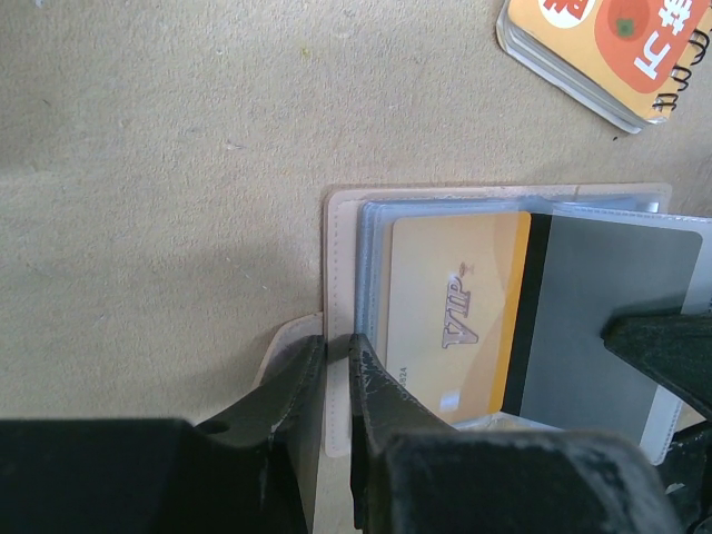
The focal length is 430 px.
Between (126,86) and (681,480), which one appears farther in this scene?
(681,480)

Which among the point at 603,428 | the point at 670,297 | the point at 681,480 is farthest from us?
the point at 681,480

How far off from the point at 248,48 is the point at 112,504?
0.116 metres

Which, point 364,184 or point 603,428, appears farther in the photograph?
point 603,428

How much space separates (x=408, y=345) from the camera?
0.156 m

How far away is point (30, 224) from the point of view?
111 millimetres

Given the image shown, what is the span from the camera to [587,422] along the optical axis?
0.538ft

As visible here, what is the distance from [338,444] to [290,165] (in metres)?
0.108

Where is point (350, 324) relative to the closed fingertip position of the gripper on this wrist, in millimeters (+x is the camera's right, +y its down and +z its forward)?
(5, -6, 3)

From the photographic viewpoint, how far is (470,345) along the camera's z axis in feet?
0.542

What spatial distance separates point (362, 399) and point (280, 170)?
7.3 cm

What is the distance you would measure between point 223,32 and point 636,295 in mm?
152

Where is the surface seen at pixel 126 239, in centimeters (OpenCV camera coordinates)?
(-6.6, -0.9, 12.0)

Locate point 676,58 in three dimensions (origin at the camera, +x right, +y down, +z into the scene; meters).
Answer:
(0.115, -0.077, 0.155)

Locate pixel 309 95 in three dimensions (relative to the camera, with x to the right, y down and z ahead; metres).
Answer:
(-0.015, -0.051, 0.126)

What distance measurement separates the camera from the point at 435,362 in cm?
16.2

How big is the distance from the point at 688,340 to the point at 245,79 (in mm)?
155

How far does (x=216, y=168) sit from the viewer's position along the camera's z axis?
0.123 meters

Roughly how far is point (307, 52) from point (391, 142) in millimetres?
37

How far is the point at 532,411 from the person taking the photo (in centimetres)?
17.6

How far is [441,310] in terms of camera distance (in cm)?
15.6

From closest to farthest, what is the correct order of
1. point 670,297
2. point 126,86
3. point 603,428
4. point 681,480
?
point 126,86 < point 670,297 < point 603,428 < point 681,480

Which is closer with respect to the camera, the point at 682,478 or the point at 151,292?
the point at 151,292

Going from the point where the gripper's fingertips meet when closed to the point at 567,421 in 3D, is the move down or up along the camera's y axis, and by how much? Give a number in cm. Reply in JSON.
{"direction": "down", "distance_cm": 3.4}

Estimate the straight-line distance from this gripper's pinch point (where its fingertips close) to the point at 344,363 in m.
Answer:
0.012

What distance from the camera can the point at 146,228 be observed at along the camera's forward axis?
0.121m

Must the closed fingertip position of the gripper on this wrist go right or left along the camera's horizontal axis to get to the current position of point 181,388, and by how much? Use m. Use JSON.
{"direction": "left", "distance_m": 0.050}
